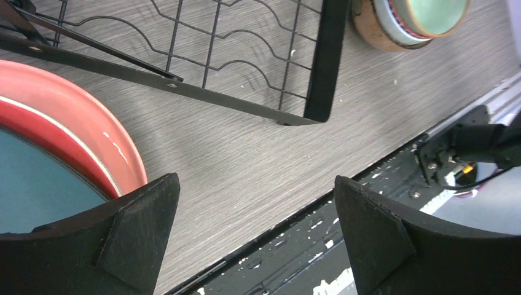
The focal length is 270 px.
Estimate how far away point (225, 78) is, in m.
0.300
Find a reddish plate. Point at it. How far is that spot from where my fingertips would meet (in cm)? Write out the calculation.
Where the fingertips would meet: pixel (254, 181), depth ≈ 14.9 cm
Reddish plate: pixel (22, 119), depth ≈ 17.5 cm
Ahead = object depth − fingertip depth = 17.5 − 14.9 = 2.6 cm
Right of the fingertips ≈ -15.6 cm
Down from the fingertips ≈ -3.7 cm
Straight-line distance = √(ahead² + right² + down²) = √(2.6² + (-15.6)² + (-3.7)²) = 16.2 cm
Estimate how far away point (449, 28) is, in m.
0.311
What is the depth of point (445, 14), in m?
0.306
